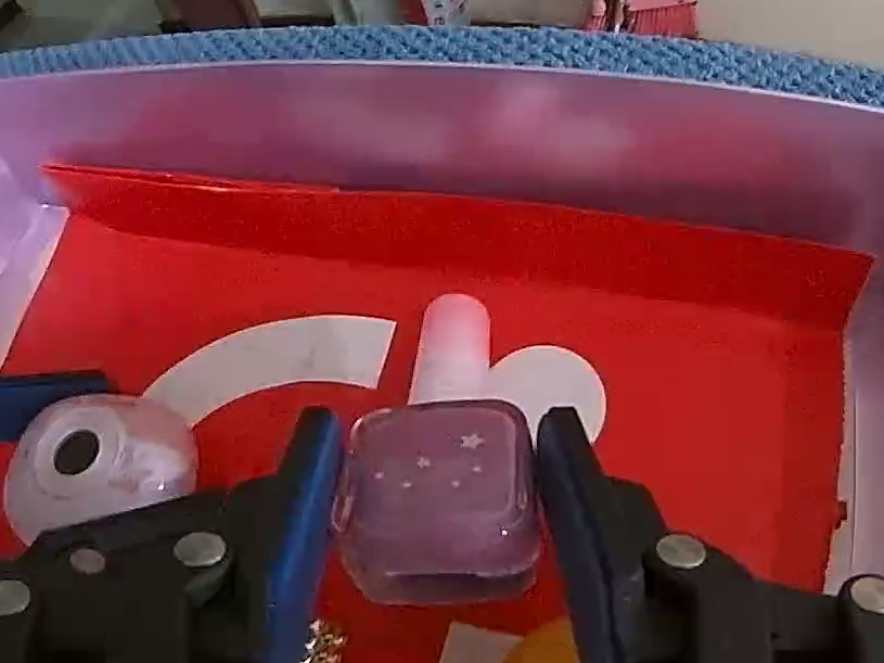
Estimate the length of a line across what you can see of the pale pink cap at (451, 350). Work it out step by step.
Physical span ≈ 1.5 cm
Opposite edges: (419, 345), (489, 357)
Span in the image = √((489 − 419)² + (357 − 345)²) = 71 px
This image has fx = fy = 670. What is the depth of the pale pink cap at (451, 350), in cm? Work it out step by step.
Depth = focal length × physical span ÷ span in the image = 670 × 1.5 ÷ 71 = 14.2 cm
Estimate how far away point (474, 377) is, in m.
0.14
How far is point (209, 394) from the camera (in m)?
0.17
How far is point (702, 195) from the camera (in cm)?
13.9
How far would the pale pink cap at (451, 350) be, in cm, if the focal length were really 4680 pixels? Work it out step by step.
Depth = focal length × physical span ÷ span in the image = 4680 × 1.5 ÷ 71 = 98.9 cm
